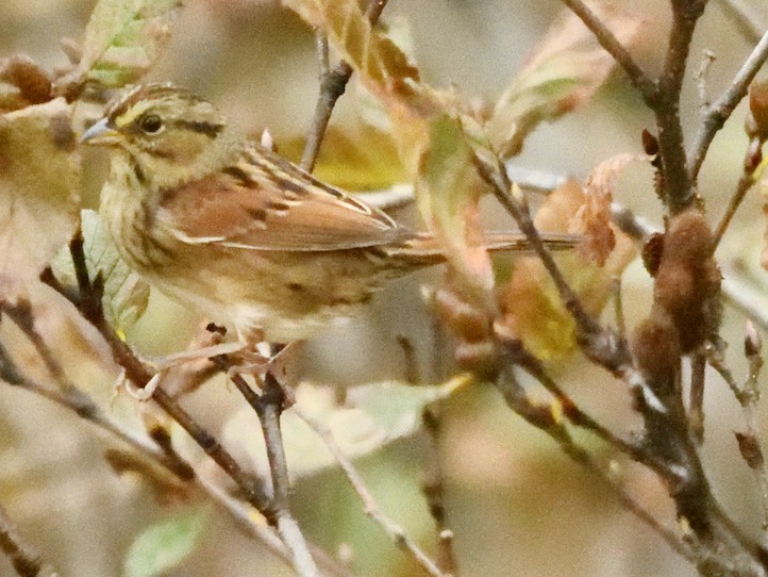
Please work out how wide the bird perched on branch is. 0.052 metres or so.
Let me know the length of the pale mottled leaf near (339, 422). My estimate is 0.069 metres.
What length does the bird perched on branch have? I make the bird perched on branch about 0.149 metres.
